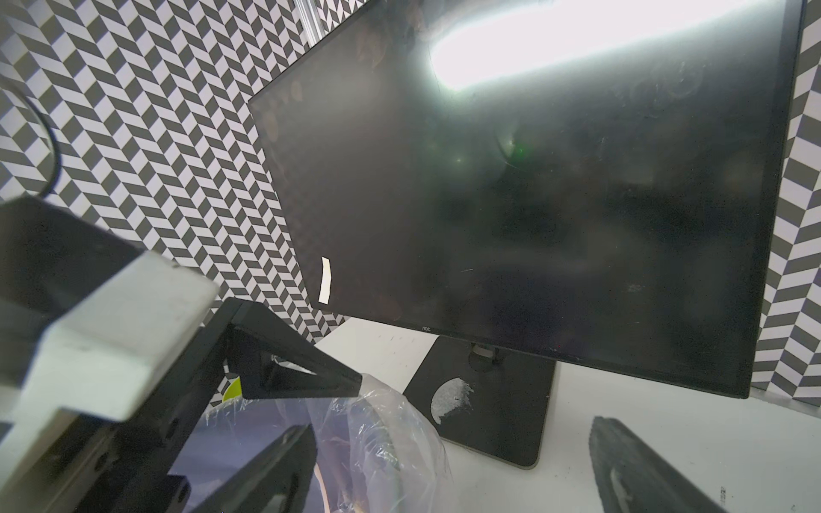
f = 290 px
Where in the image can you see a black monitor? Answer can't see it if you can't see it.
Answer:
(533, 200)
